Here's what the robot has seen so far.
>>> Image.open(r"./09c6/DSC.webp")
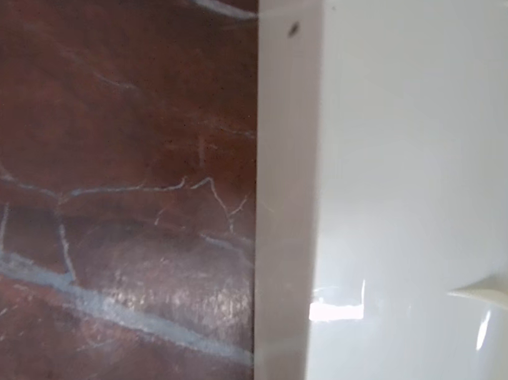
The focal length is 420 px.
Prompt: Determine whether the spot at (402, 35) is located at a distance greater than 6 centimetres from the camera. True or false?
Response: True

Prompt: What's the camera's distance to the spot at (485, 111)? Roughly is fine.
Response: 13 centimetres

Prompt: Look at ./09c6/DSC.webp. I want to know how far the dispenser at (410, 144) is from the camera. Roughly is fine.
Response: 13 centimetres

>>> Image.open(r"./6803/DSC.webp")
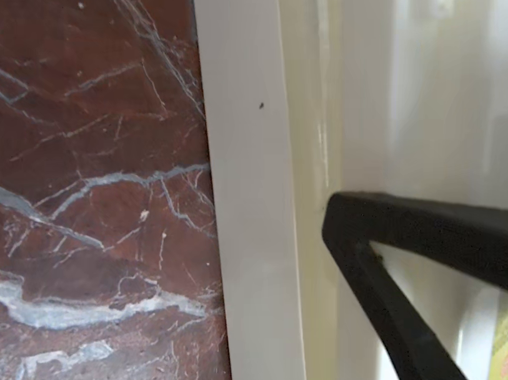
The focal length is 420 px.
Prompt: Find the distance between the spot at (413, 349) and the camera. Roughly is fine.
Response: 10 centimetres

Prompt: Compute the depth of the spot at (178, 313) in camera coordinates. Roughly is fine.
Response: 20 centimetres

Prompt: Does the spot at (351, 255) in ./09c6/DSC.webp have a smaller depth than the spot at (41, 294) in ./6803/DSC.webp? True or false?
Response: True

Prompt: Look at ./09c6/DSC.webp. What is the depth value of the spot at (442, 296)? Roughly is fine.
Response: 14 centimetres

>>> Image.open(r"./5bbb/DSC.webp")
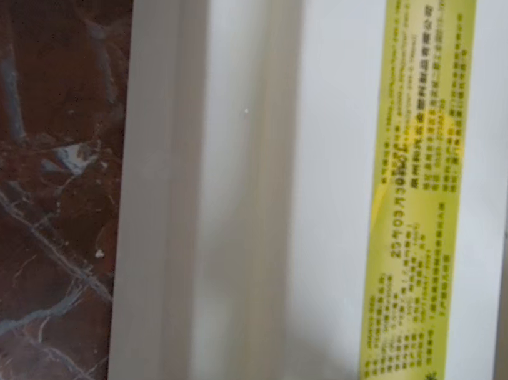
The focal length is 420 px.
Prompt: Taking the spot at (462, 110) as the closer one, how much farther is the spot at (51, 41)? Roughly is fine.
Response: 4 centimetres

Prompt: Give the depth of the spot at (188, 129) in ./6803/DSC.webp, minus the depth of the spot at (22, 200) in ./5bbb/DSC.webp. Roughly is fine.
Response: 6 centimetres

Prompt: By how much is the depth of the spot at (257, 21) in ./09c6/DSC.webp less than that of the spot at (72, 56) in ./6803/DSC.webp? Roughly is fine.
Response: 6 centimetres

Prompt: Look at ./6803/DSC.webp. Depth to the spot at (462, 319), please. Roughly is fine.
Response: 12 centimetres

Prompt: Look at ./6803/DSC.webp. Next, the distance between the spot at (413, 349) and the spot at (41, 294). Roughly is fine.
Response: 14 centimetres

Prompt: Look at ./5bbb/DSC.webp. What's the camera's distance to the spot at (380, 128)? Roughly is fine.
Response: 9 centimetres

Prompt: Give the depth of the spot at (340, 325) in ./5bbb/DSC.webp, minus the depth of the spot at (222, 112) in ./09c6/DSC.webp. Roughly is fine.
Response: -3 centimetres

